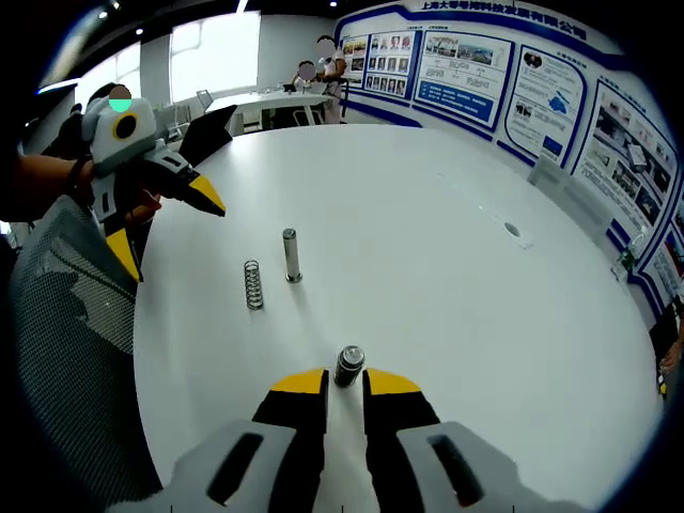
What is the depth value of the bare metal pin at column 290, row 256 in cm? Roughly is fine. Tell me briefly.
19 cm from the camera.

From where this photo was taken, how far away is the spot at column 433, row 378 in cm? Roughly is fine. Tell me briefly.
Roughly 16 cm.

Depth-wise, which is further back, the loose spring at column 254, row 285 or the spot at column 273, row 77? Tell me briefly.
The spot at column 273, row 77 is further away.

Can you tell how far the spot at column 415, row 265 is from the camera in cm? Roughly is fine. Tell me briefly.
I'd estimate 25 cm.

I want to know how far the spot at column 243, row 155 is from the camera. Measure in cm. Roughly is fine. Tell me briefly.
It's roughly 46 cm from the lens.

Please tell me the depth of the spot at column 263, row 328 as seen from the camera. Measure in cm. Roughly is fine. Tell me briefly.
18 cm from the camera.

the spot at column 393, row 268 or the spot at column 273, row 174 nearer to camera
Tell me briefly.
the spot at column 393, row 268

